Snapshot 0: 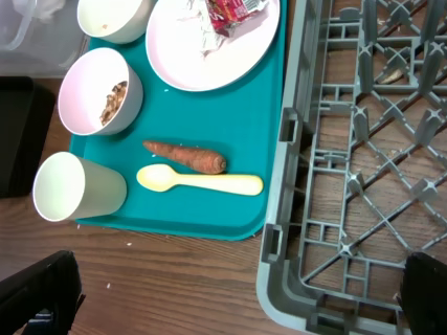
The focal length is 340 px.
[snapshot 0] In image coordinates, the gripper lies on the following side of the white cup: right.
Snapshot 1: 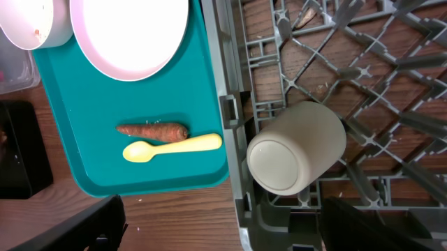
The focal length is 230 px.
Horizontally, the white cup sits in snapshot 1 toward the right.
